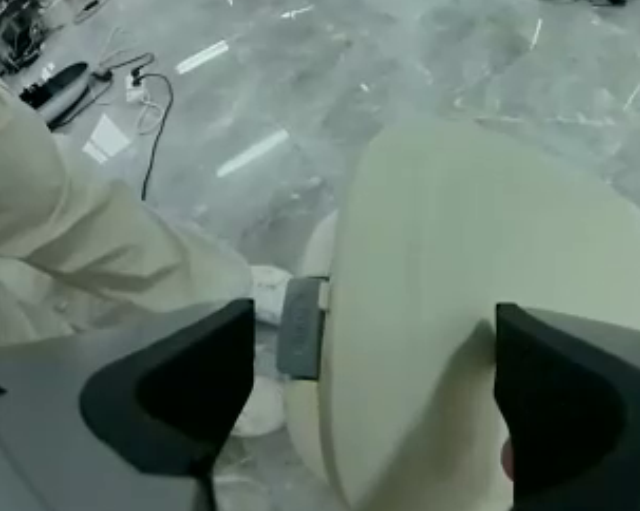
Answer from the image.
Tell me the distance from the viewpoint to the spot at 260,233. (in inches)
27.8 in, roughly.
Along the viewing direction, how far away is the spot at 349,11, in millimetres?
That's 925 mm.
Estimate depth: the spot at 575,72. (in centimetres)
Close to 62.4 cm.
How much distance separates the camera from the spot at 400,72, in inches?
The depth is 30.2 in.
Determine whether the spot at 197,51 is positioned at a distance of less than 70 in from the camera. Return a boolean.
True
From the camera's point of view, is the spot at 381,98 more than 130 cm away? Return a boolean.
False
